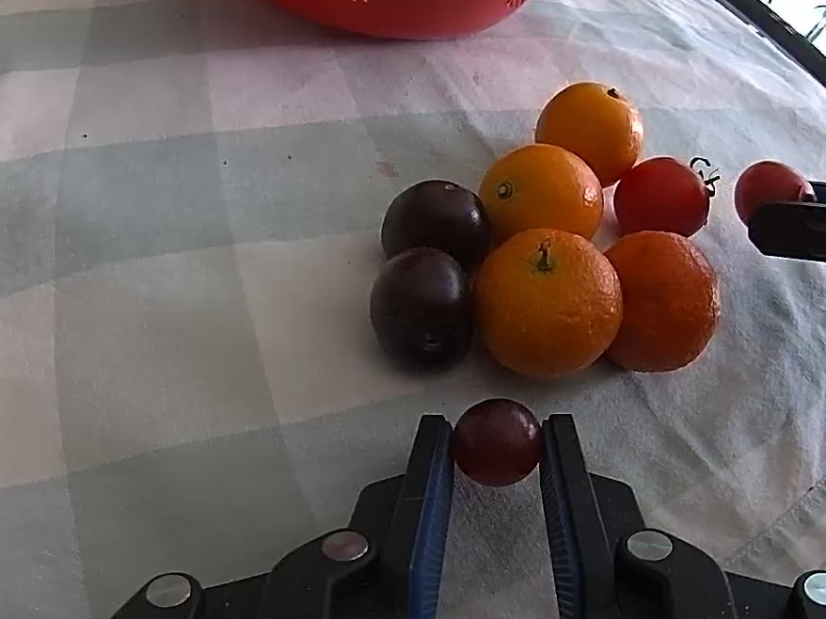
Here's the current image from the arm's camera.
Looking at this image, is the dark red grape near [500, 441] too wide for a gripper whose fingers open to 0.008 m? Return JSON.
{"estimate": true}
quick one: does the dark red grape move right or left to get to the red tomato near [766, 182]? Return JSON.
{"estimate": "right"}
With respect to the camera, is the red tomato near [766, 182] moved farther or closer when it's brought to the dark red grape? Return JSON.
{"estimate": "closer"}
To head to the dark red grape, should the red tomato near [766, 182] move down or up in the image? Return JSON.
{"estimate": "down"}
